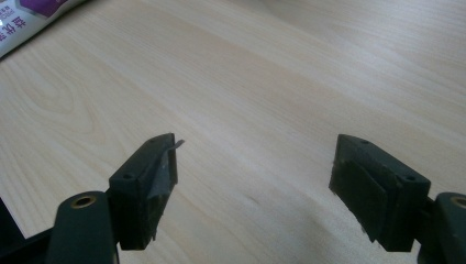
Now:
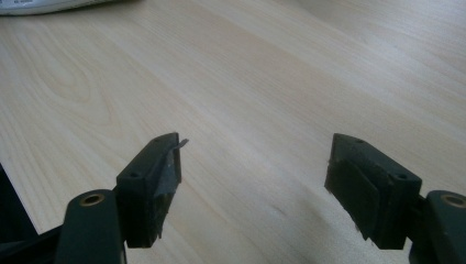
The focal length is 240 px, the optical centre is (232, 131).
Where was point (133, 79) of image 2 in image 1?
[115, 89]
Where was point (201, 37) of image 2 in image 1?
[178, 46]
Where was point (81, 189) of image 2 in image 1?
[68, 194]
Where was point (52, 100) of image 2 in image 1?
[37, 113]
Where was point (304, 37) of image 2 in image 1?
[274, 41]
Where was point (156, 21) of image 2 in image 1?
[135, 33]
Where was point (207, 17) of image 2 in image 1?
[183, 27]
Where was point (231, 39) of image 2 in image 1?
[206, 46]
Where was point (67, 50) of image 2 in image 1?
[50, 65]
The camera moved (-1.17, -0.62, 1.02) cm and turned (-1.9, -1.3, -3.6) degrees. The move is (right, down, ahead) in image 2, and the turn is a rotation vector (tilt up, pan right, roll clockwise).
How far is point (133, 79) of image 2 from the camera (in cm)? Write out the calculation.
Match in image 1: (115, 89)
Lens distortion: small
With the camera's turn undone = (115, 89) rotated by (1.9, 1.3, 3.6) degrees = (124, 74)
Disparity in x = 124 − 133 = -9 px, too small to triangulate
Estimated depth ≈ 18.0 cm
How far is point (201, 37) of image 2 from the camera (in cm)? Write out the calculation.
Match in image 1: (178, 46)
Lens distortion: small
With the camera's turn undone = (178, 46) rotated by (1.9, 1.3, 3.6) degrees = (189, 34)
Disparity in x = 189 − 201 = -12 px
Pixels from centre = 189 − 232 = -43 px
Depth = (focal length × move right − pixels from centre × move ahead) / disparity = (240 × (-1.17) − (-43) × 1.02) / (-12) = (-280.8 − (-43.86)) / (-12) = -236.94 / (-12) = 19.7 cm
